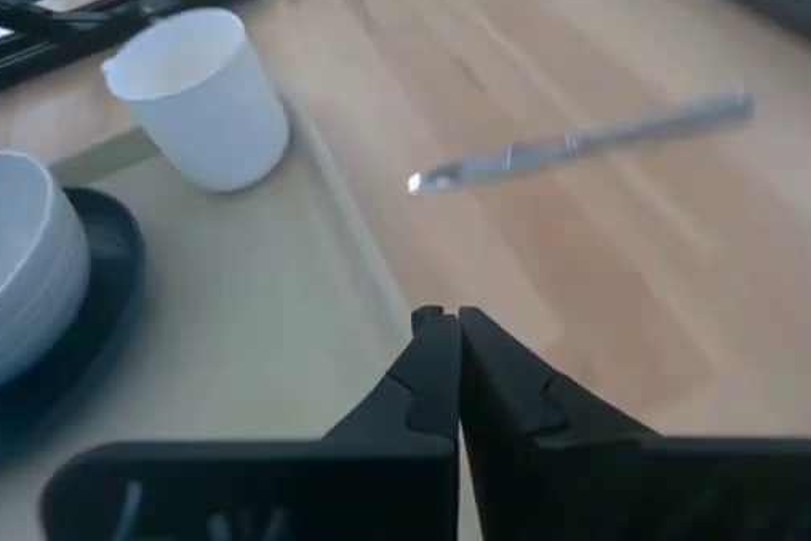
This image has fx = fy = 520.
Query: A cursor meant for the stainless table knife at (701, 116) was placed on the cup at (189, 61) by mistake. Which direction, as seen in this photo, corrects it: left or right?
[A] left
[B] right
Result: B
Query: Splitting the picture with one vertical line so the cup at (189, 61) and the stainless table knife at (701, 116) land on different sides, which side gets the cup at (189, 61): right or left?
[A] right
[B] left
Result: B
